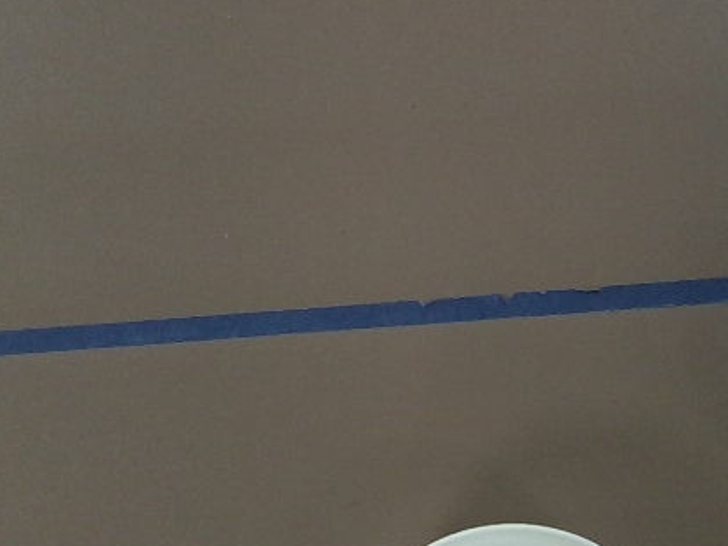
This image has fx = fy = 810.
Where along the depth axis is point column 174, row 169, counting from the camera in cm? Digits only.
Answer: 34.1
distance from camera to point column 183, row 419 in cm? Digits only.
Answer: 32.9
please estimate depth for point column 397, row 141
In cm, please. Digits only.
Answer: 33.0
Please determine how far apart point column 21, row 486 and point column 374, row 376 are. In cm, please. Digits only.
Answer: 15.3
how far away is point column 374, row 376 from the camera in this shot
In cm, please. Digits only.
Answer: 32.1
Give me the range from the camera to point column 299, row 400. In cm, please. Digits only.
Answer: 32.4
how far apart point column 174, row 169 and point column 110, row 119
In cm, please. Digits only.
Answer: 3.5
